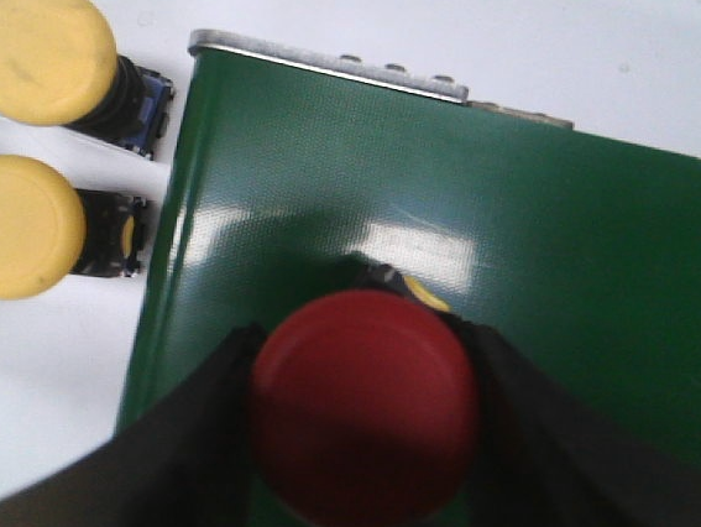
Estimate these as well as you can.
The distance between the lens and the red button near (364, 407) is 10.1 cm.
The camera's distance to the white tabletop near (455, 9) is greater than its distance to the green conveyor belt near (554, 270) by 6.5 cm.
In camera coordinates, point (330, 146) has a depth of 17.1 cm.
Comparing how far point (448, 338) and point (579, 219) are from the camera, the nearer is point (448, 338).
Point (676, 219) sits 17.6 cm from the camera.
